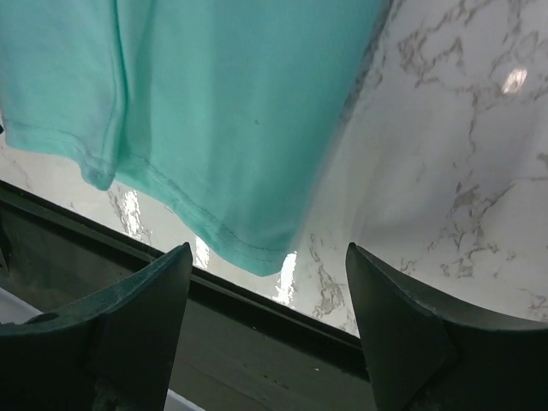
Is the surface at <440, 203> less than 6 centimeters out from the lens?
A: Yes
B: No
B
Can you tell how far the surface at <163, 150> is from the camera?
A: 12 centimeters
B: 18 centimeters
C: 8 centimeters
B
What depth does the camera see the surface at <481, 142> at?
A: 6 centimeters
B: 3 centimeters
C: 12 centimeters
C
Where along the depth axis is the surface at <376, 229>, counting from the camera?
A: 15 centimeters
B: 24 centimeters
A
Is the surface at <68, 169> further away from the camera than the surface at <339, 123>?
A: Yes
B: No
A
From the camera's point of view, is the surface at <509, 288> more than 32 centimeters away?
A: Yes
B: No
B
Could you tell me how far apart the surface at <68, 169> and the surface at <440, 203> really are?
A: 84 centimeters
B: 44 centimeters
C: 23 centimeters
C
